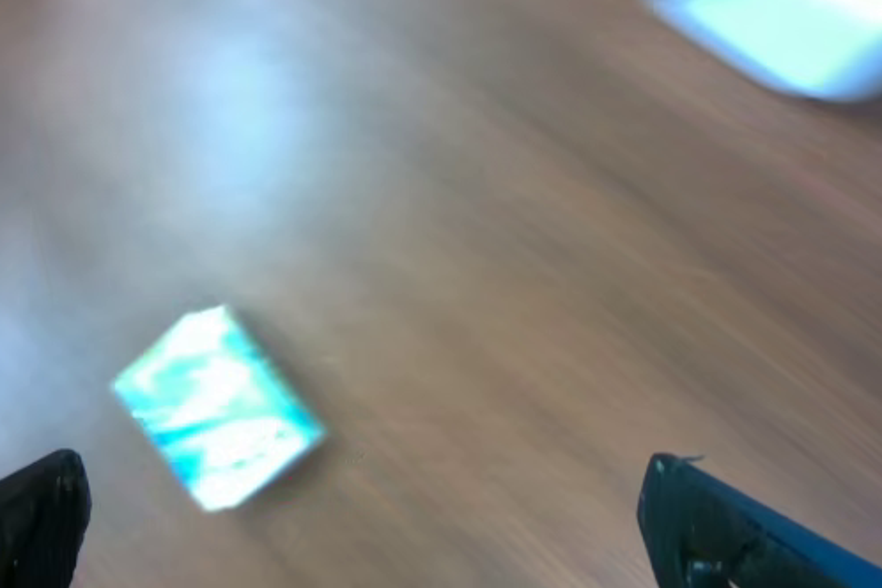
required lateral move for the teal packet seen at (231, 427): Left
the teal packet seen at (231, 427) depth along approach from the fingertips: 12.7 cm
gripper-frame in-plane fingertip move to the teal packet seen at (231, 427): Left 5.9 cm, then down 9.6 cm
